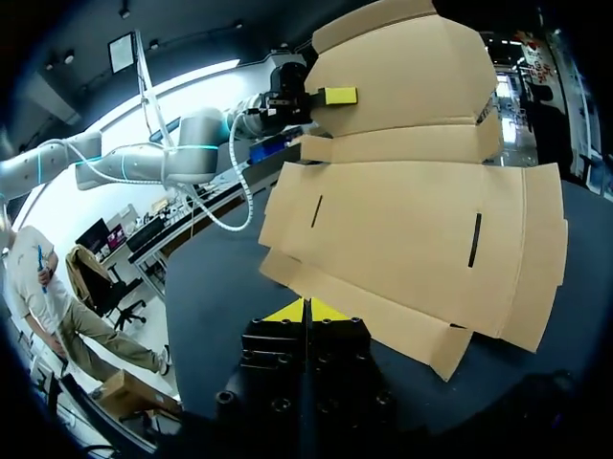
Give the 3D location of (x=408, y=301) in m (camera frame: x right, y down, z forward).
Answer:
(0.086, 0.062, 0.151)

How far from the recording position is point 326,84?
216 mm

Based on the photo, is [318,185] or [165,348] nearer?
[318,185]

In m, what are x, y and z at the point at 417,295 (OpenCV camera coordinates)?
(0.090, 0.054, 0.145)

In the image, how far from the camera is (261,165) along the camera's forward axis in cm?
170.6

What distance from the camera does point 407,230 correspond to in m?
0.16

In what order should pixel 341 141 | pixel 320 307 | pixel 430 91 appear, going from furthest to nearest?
pixel 341 141, pixel 430 91, pixel 320 307

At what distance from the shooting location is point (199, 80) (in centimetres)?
230.0

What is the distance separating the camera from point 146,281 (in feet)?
3.17

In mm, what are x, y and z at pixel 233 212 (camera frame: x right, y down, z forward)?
(-247, -56, 629)

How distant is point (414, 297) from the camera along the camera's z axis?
14.7 cm

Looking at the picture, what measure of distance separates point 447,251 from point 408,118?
0.13m

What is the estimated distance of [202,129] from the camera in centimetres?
32.4

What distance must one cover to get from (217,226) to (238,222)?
3.69 inches

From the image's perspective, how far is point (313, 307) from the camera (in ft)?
0.34

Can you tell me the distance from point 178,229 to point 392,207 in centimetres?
129.1

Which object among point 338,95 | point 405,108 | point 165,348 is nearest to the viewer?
point 405,108

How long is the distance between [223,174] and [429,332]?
269.0 cm

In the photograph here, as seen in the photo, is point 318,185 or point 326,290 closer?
point 326,290

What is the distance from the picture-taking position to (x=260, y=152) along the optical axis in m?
2.11

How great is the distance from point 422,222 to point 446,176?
45 mm

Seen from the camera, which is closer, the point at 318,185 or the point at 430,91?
the point at 430,91

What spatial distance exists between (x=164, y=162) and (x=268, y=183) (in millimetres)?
1673
